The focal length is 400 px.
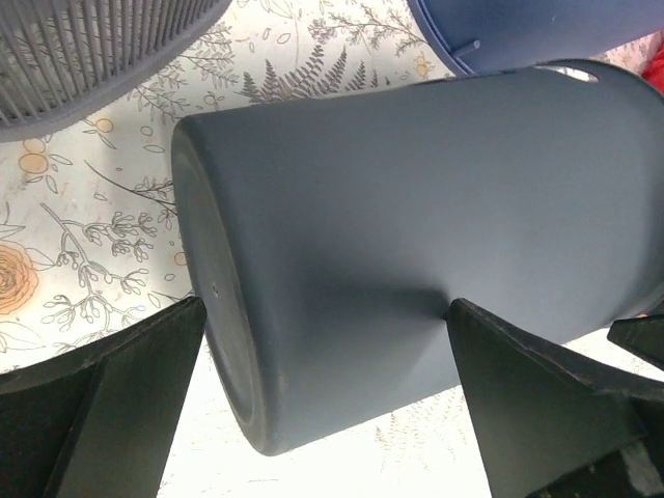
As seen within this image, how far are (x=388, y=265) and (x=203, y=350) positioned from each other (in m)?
0.187

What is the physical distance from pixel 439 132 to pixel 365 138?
0.028 metres

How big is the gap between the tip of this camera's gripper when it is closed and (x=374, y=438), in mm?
248

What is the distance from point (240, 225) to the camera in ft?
0.385

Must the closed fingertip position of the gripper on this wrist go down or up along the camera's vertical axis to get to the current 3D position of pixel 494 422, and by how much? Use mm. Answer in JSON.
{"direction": "down", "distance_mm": 27}

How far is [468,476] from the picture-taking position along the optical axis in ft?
1.370

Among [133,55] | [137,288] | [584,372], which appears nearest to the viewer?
[584,372]

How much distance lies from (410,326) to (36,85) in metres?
0.187

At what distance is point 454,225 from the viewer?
0.452 feet

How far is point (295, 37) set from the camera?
28.9 centimetres

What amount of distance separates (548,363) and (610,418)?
0.022 metres

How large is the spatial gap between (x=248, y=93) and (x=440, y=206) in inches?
7.54

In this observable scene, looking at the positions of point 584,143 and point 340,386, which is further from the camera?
point 584,143

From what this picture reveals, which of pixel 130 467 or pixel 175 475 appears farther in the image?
pixel 175 475

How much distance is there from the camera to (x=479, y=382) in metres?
0.119

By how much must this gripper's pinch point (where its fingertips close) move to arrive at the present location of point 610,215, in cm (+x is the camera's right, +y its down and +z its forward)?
(11.6, -3.5, 1.3)

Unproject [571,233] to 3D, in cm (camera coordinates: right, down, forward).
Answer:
(9.2, -0.8, 15.6)

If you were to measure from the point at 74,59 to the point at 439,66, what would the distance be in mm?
289

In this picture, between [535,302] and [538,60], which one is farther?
[538,60]

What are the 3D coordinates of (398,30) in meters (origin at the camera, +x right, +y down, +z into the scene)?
(0.054, -0.187, 0.334)

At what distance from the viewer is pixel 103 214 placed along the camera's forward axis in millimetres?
236

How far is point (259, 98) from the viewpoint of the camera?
27.9 cm

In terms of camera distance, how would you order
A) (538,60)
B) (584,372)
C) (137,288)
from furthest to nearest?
(538,60), (137,288), (584,372)

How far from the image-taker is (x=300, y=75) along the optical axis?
0.960ft

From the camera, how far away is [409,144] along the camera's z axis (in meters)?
0.139

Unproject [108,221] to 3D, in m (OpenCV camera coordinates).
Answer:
(-0.134, -0.020, 0.237)

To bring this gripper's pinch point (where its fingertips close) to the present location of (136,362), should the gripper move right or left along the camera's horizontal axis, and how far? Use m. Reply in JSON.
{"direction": "left", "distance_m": 0.045}
